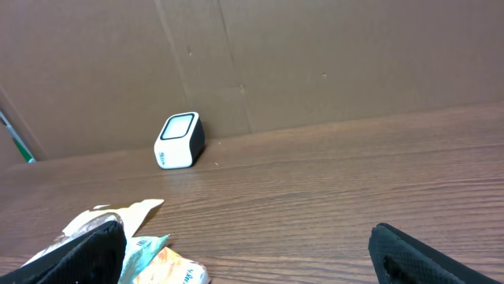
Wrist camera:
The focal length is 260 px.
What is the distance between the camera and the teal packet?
34.0 centimeters
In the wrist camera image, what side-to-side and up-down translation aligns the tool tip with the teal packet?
14.2 centimeters left / 19.9 centimeters down
